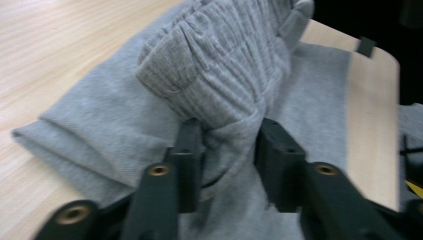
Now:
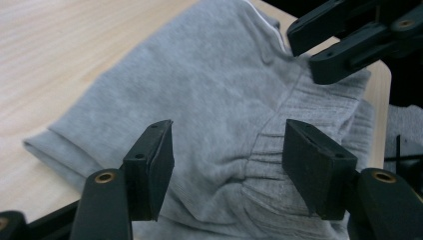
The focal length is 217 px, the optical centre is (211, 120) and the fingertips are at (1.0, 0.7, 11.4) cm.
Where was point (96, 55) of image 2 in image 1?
[91, 51]
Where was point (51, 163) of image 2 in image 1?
[42, 155]
